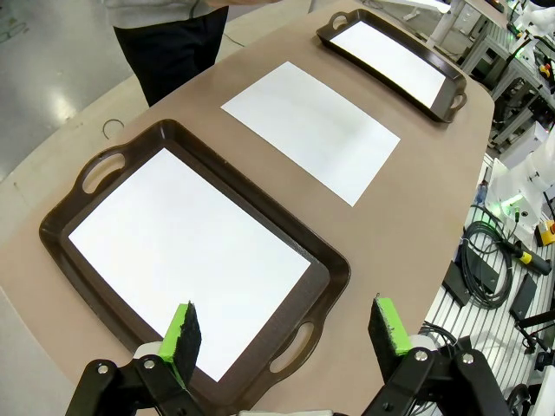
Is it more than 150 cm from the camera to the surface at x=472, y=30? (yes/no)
Yes
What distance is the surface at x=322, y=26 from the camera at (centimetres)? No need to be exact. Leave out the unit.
74
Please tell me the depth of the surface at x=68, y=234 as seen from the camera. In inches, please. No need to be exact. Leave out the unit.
16
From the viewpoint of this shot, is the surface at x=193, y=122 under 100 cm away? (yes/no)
Yes
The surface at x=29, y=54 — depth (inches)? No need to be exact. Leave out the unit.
67
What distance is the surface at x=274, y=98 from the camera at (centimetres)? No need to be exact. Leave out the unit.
58
